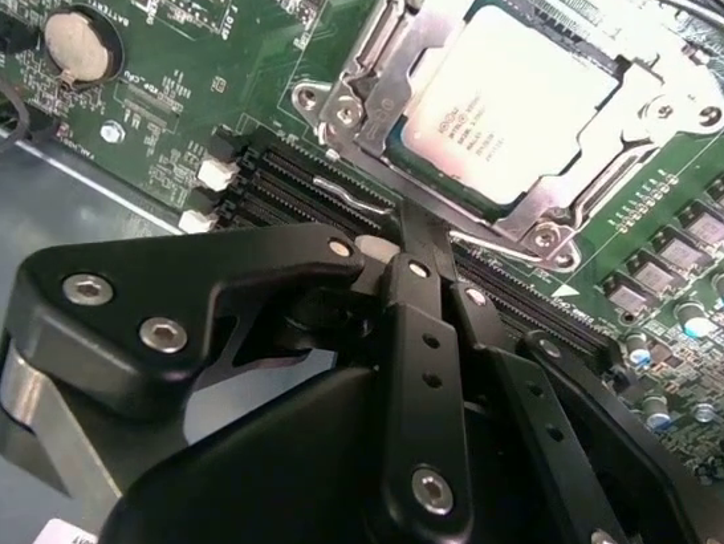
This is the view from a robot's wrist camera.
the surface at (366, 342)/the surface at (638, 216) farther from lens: the surface at (638, 216)
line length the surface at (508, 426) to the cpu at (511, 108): 8.6 cm
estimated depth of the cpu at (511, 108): 13.7 cm
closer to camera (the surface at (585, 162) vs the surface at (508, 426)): the surface at (508, 426)
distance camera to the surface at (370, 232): 17.6 cm
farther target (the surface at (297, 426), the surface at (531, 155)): the surface at (531, 155)
